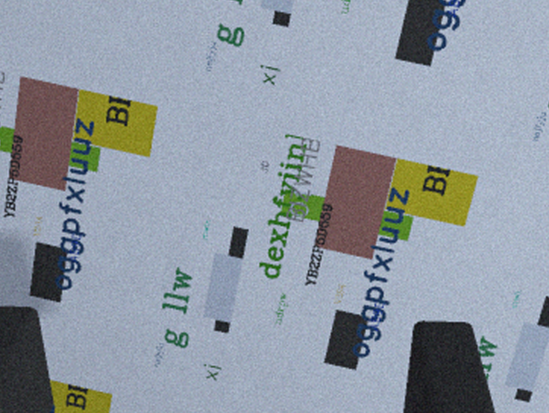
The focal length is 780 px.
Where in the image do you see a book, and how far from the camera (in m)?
(281, 219), 0.156 m

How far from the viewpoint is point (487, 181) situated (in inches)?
5.90

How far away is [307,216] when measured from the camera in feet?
0.511

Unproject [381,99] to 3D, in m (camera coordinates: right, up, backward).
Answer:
(0.020, 0.020, -0.148)

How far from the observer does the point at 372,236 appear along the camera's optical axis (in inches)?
6.11

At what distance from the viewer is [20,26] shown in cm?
15.3

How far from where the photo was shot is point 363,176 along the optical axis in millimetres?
152

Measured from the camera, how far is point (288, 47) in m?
0.148

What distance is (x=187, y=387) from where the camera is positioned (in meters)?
0.168

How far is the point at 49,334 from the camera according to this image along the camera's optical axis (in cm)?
16.9

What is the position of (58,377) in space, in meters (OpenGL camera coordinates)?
(-0.047, -0.037, -0.171)
